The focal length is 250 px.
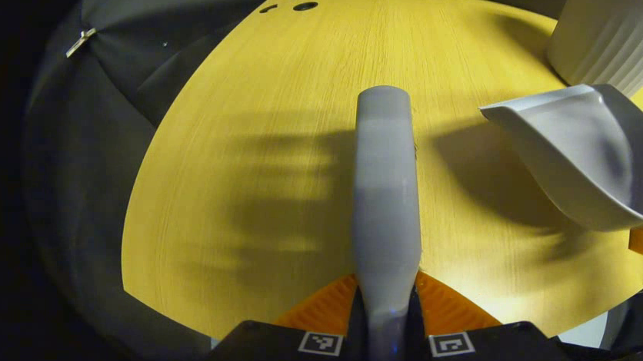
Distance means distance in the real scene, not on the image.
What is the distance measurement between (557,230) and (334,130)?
0.794ft

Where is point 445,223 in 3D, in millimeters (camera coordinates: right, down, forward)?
(95, 40, 173)

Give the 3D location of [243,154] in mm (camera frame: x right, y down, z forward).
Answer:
(-82, -29, 245)

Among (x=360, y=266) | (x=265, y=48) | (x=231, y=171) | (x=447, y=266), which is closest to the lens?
(x=360, y=266)

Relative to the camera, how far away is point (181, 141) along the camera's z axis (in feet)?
0.892

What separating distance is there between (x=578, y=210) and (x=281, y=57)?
392 millimetres

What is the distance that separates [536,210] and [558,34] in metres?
0.334

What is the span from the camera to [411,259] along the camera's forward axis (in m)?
0.102

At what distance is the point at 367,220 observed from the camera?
11.1 centimetres

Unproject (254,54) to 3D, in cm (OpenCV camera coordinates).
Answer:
(-11.7, -21.3, 33.0)

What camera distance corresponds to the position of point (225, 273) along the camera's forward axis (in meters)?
0.193

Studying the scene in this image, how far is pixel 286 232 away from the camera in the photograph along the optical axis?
0.660ft

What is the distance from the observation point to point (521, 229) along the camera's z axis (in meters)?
0.152

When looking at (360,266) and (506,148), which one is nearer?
(360,266)

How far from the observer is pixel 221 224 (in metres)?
0.216

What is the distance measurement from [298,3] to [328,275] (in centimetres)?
58.2

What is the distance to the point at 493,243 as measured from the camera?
15.5 cm

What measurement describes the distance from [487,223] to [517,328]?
13.1 centimetres

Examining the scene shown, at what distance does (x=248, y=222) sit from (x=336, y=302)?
0.127m

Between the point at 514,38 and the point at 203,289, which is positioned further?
the point at 514,38

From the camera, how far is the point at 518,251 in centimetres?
14.5

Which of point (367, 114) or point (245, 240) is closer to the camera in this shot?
point (367, 114)

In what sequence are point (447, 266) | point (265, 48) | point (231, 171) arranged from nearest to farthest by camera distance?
point (447, 266) < point (231, 171) < point (265, 48)
